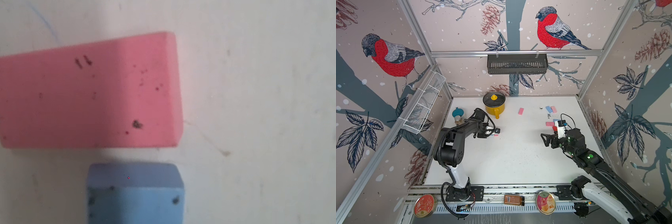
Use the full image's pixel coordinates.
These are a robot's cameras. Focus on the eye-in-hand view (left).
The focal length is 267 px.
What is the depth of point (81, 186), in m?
0.102
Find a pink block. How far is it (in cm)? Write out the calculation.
Position in the image: (86, 92)
Endpoints: (79, 44), (88, 148)
Apparent span = √((88 - 79)² + (148 - 44)²) = 104 px
True span ≈ 2.8 cm
Depth = focal length · true span / apparent span = 267 · 2.8 / 104 = 7.2 cm
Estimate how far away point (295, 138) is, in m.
0.075
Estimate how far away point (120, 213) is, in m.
0.078
